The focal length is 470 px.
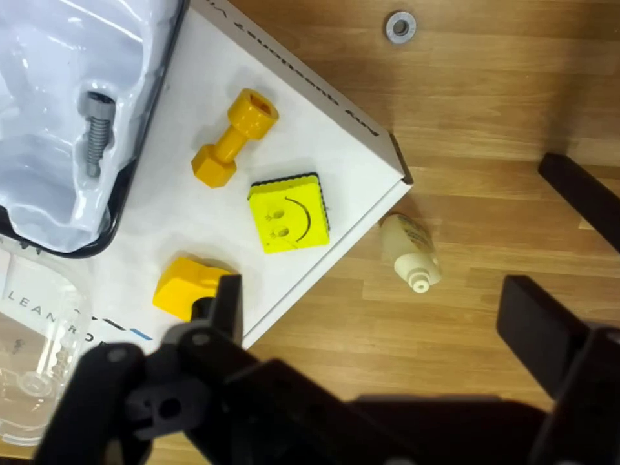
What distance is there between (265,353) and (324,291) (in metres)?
0.121

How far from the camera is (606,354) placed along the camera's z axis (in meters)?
0.111

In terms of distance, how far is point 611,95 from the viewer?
0.414 metres

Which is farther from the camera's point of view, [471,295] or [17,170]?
[471,295]

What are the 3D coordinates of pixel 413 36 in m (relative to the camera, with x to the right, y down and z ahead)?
(0.085, -0.162, 0.397)

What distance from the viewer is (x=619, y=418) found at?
8.5cm

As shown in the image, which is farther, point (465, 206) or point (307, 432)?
point (465, 206)

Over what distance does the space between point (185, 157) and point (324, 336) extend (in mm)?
308

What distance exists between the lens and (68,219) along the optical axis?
0.317 m

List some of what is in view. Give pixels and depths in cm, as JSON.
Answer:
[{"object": "small bottle", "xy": [411, 248], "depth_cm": 42.6}]

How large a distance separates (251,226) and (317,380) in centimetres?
31.0

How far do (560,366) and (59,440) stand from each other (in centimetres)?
12.1

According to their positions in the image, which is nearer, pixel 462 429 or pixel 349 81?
pixel 462 429

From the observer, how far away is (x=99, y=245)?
0.332 m

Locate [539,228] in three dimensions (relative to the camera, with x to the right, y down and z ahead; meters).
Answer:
(0.227, -0.003, 0.482)

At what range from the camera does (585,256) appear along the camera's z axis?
49.6 cm

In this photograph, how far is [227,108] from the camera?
318 mm

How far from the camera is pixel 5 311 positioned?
0.414 meters
